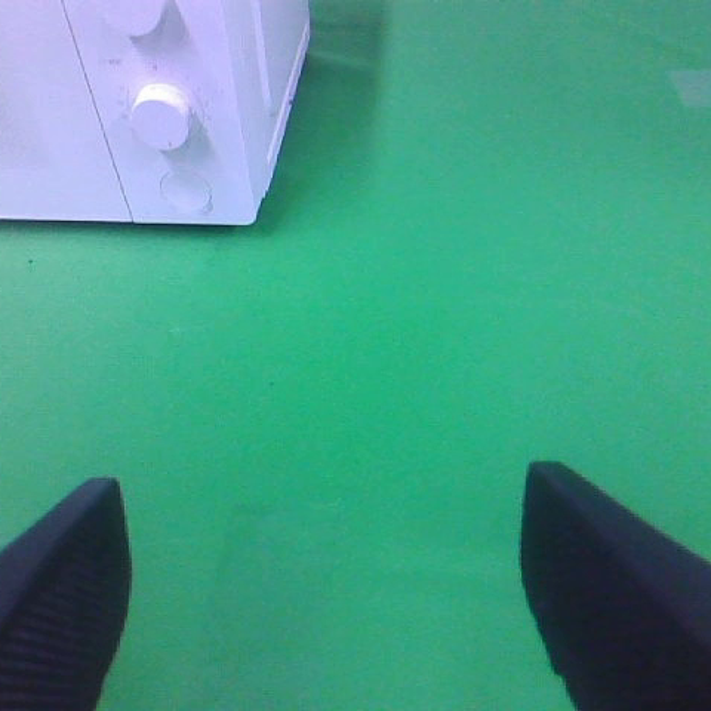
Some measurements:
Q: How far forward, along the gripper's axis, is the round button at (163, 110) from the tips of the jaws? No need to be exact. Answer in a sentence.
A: Projected onto the approach axis, the distance from the fingertips to the round button at (163, 110) comes to 14 inches.
